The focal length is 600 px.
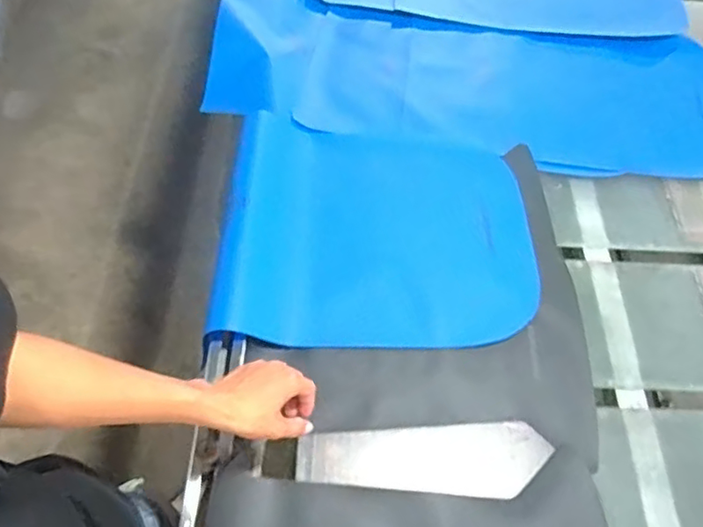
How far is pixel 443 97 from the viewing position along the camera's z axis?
3.551 feet

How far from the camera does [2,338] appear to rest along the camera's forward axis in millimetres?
379

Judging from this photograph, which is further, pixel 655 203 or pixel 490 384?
pixel 655 203

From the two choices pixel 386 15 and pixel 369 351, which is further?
pixel 386 15

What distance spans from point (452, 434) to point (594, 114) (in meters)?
0.645

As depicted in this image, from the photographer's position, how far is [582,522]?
2.186 feet

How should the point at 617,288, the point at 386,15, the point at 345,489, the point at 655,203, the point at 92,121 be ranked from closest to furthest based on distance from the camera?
the point at 345,489, the point at 617,288, the point at 655,203, the point at 386,15, the point at 92,121

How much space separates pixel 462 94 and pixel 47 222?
57.94 inches

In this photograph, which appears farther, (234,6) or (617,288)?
(234,6)

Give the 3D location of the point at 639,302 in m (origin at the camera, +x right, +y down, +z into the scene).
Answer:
(0.418, 0.056, 0.868)

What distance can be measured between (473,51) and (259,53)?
0.413 meters

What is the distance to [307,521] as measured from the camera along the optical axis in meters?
0.677

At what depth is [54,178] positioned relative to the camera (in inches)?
80.73

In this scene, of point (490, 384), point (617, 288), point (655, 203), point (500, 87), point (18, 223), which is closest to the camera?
point (490, 384)

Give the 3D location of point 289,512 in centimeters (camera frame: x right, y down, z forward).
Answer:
(-7.1, 28.4, 67.8)

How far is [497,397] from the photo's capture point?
0.771 m

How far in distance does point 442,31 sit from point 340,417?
0.825 m

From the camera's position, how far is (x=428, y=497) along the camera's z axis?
69.5 centimetres

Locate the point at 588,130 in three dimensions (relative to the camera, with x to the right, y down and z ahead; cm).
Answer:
(40.9, -22.9, 104.0)

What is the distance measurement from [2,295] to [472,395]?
0.562m

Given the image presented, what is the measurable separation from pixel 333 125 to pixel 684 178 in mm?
597

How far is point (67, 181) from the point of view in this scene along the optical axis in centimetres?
205.2

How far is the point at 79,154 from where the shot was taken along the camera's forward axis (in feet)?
6.926
